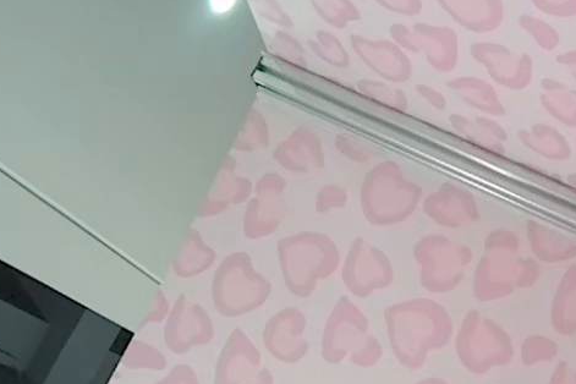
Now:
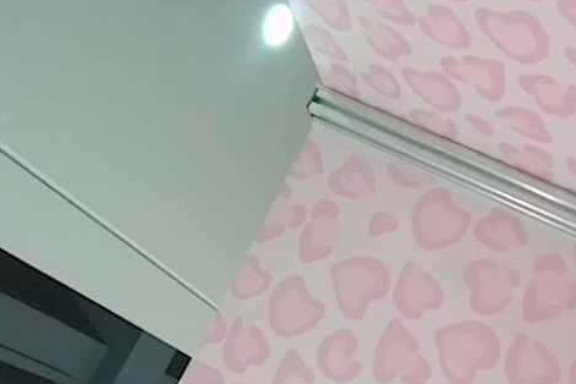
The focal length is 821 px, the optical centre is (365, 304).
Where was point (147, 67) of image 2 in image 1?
[86, 34]
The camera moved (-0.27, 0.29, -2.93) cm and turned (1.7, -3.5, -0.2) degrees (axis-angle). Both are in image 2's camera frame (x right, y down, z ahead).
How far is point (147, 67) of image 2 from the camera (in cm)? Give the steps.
Match in image 1: (86, 34)
Lens distortion: small, but non-square pixels can throw off triangulation
Depth ≈ 232.4 cm
